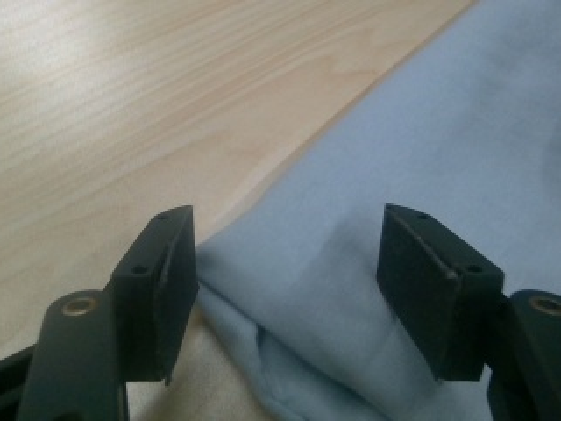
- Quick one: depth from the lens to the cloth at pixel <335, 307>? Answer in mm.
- Approximately 96 millimeters.
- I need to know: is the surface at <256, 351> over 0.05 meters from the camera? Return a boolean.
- True
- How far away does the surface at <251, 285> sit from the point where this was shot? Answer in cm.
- Approximately 9.4 centimeters.
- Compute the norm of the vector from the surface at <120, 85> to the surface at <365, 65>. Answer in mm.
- Approximately 115 millimeters.
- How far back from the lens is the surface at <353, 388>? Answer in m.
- Approximately 0.089 meters.
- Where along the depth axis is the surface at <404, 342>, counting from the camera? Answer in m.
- Approximately 0.095 meters.
